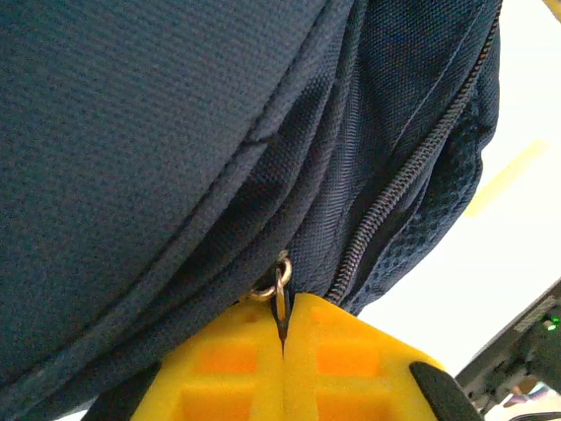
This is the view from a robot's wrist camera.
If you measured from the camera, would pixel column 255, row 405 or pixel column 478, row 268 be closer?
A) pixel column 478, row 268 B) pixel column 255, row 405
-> B
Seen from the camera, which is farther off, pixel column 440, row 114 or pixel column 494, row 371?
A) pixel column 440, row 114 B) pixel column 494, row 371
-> B
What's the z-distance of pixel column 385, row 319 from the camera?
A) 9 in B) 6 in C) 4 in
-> A
